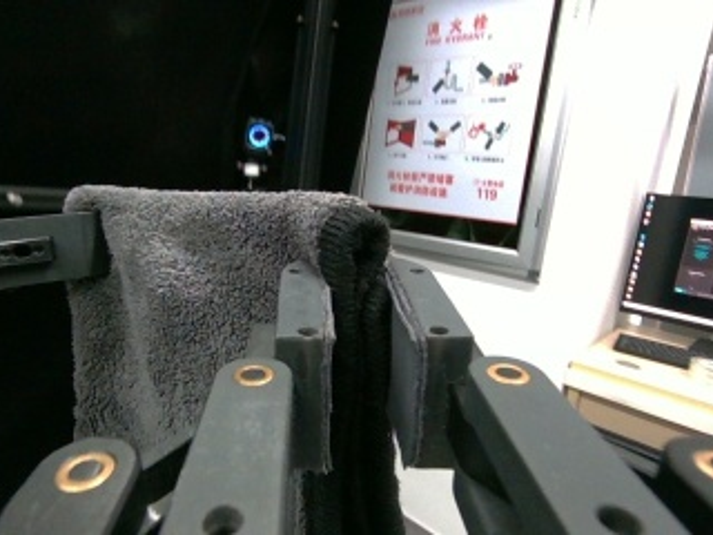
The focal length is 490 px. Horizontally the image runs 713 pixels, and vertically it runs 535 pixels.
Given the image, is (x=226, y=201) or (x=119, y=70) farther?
(x=119, y=70)

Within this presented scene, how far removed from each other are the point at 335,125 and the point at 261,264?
4.314ft

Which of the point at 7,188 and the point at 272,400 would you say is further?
the point at 7,188

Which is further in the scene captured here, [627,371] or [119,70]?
[627,371]

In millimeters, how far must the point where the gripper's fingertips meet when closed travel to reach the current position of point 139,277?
93

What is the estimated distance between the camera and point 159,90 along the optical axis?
1099 millimetres

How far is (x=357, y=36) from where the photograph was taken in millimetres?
1340

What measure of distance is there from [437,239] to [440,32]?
21.93 inches

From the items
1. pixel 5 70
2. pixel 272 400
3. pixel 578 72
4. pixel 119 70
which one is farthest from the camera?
pixel 578 72

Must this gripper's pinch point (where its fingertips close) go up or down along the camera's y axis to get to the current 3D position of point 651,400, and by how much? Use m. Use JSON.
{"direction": "down", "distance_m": 0.277}

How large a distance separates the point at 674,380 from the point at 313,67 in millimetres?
1144

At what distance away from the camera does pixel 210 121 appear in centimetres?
122.6

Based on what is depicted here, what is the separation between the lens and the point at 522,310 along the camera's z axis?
1.258m

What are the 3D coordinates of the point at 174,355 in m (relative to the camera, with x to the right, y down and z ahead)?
(-0.063, 0.030, 0.162)

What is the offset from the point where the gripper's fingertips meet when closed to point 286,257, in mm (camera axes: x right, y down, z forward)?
(-17, -11, 14)

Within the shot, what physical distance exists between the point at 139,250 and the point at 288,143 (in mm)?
1216

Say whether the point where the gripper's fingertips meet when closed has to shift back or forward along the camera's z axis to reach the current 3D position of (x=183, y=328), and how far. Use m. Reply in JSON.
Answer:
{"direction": "forward", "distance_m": 0.046}

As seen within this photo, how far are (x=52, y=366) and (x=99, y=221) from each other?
3.771ft

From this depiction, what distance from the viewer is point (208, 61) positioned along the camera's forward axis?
117.7 cm

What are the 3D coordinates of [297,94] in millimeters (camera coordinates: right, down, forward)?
(-162, -469, 1301)

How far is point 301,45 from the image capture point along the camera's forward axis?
128.5 cm

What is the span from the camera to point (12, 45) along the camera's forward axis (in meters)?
0.850

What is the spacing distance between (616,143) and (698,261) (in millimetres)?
401

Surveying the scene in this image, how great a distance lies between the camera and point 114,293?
177mm

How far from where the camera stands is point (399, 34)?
139.5cm

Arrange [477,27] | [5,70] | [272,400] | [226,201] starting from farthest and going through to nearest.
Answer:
[477,27] → [5,70] → [226,201] → [272,400]

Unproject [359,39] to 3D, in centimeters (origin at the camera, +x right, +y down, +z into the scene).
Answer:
(0.7, -63.2, 134.2)
